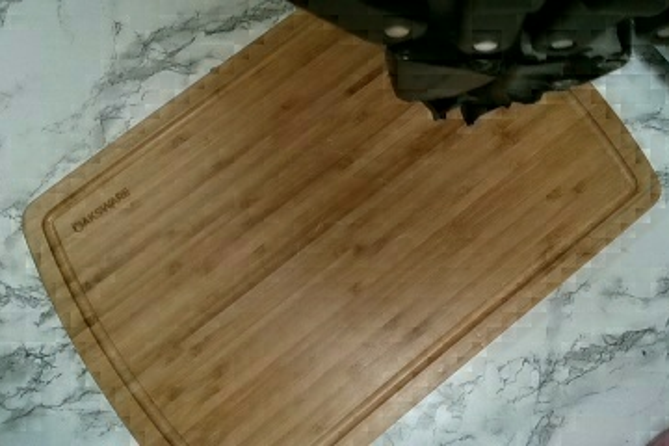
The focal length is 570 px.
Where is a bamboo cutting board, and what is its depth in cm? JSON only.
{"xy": [324, 251], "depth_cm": 42.3}
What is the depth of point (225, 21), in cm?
49.1
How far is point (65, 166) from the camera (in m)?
0.46
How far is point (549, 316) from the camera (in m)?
0.42
